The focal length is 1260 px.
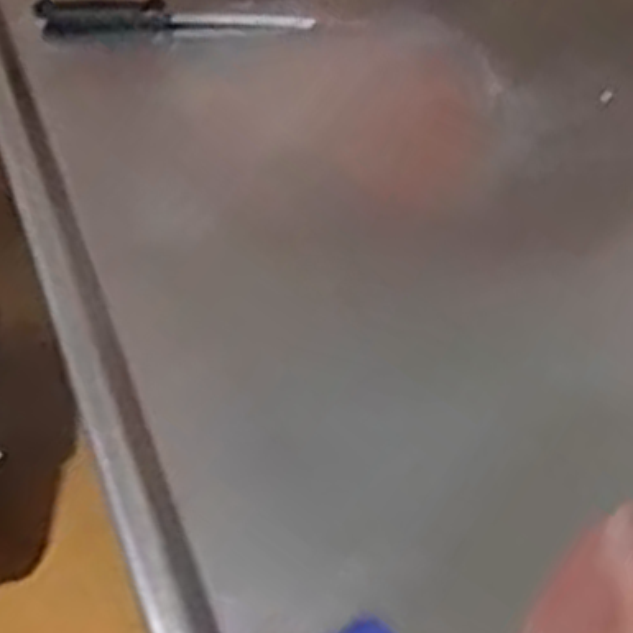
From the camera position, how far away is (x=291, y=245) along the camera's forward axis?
4.657 feet

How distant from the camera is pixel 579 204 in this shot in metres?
1.073

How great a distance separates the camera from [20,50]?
1.303m

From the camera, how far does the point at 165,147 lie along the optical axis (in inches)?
54.39

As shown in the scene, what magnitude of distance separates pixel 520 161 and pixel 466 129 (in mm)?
267

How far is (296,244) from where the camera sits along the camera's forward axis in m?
1.417

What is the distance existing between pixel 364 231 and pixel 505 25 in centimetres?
27.2

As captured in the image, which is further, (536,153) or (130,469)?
(536,153)

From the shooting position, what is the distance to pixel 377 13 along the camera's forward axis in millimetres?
1339

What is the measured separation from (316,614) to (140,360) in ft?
2.036

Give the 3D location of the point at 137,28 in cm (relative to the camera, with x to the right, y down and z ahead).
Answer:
(-18.4, -29.9, 134.4)

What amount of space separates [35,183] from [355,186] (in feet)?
1.345

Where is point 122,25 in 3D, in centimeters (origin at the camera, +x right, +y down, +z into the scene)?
(-19.9, -30.1, 133.9)

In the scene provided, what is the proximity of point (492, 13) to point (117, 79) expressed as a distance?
398 mm

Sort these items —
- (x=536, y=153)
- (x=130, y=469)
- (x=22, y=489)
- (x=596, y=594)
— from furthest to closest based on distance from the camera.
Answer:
(x=22, y=489), (x=536, y=153), (x=130, y=469), (x=596, y=594)

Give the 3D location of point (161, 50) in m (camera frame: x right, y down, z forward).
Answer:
(-0.158, -0.276, 1.335)

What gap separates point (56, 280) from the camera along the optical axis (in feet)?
3.427

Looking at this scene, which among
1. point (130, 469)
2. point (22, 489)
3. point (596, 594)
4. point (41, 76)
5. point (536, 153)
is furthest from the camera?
point (22, 489)

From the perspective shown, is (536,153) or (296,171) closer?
(536,153)

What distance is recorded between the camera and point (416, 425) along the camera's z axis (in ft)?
2.938

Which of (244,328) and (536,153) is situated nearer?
(536,153)

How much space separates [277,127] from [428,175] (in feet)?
0.564

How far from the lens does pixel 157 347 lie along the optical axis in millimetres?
1428
